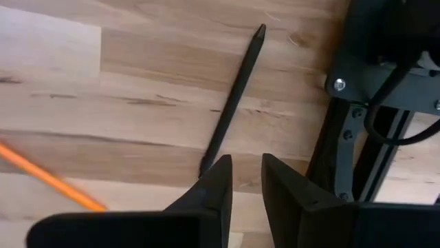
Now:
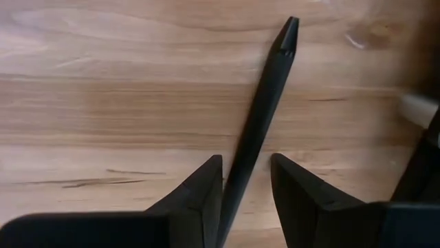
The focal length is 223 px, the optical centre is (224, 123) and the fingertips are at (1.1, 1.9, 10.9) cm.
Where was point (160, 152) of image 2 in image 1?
[188, 88]
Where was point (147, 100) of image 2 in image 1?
[188, 56]
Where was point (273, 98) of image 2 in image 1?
[250, 66]
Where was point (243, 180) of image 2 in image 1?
[231, 111]
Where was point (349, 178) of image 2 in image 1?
[293, 122]
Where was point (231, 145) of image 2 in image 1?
[227, 89]
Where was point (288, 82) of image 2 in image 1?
[258, 57]
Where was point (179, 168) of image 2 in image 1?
[196, 99]
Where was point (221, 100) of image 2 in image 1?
[225, 62]
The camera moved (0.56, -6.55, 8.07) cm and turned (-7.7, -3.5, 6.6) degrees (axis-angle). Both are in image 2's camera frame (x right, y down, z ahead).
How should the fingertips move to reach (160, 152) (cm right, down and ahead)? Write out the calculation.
In image 1: (188, 88)
Lens distortion: small
Without the rotation = (188, 88) rotated by (7.7, 3.5, -6.6) degrees = (195, 61)
Shift in y = 61 − 152 = -91 px
Pixels from centre = 61 − 123 = -62 px
Depth = (focal length × move down − pixels from centre × move ahead) / shift = (223 × (-6.55) − (-62) × 8.07) / (-91) = (-1460.65 − (-500.34)) / (-91) = -960.31 / (-91) = 10.6 cm
Right of the camera = (x − centre x) × depth / focal length = (160 − 224) × 10.6 / 223 = -3.0 cm
Down from the camera = (y − centre y) × depth / focal length = (152 − 123) × 10.6 / 223 = 1.4 cm
From the fingertips = (right, down, depth) − fingertips = (-3.0, 1.4, 10.6) − (1.1, 1.9, 10.9) = (-4.1, -0.5, -0.3) cm
Between the fingers? maybe
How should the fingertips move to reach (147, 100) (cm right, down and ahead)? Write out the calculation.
In image 1: (188, 56)
Lens distortion: small
Without the rotation = (188, 56) rotated by (7.7, 3.5, -6.6) degrees = (191, 27)
Shift in y = 27 − 100 = -73 px
Pixels from centre = 27 − 123 = -96 px
Depth = (focal length × move down − pixels from centre × move ahead) / shift = (223 × (-6.55) − (-96) × 8.07) / (-73) = (-1460.65 − (-774.72)) / (-73) = -685.93 / (-73) = 9.4 cm
Right of the camera = (x − centre x) × depth / focal length = (147 − 224) × 9.4 / 223 = -3.2 cm
Down from the camera = (y − centre y) × depth / focal length = (100 − 123) × 9.4 / 223 = -1.0 cm
From the fingertips = (right, down, depth) − fingertips = (-3.2, -1.0, 9.4) − (1.1, 1.9, 10.9) = (-4.3, -2.9, -1.5) cm
Between the fingers? no
